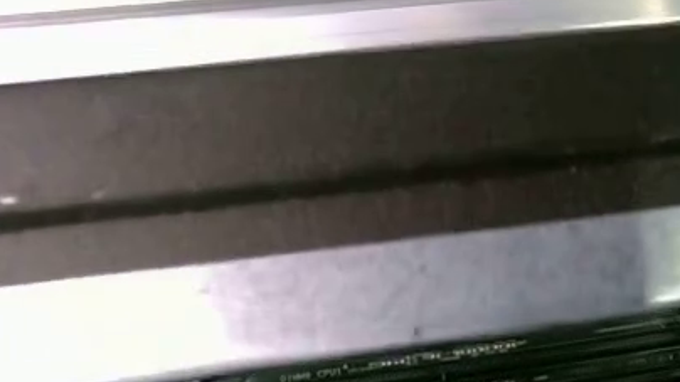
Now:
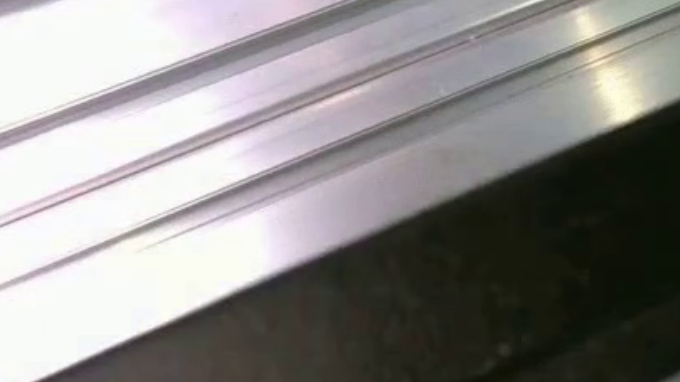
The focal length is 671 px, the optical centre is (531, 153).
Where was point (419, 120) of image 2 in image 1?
hidden
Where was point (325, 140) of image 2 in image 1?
hidden
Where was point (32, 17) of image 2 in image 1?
out of view
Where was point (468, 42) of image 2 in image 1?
hidden
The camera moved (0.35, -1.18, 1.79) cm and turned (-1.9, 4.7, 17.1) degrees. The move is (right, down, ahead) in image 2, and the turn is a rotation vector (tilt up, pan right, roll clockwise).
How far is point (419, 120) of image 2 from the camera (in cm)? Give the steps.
Same point in image 1: hidden, so can't triangulate
Depth ≈ 20.6 cm
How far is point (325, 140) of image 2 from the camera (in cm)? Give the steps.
Same point in image 1: hidden, so can't triangulate
Depth ≈ 19.9 cm
